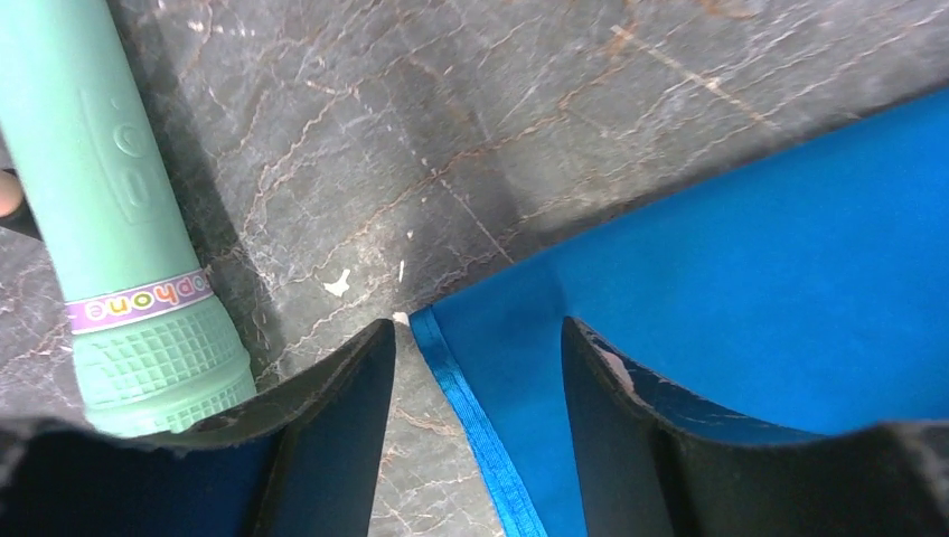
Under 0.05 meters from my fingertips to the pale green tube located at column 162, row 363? Nope
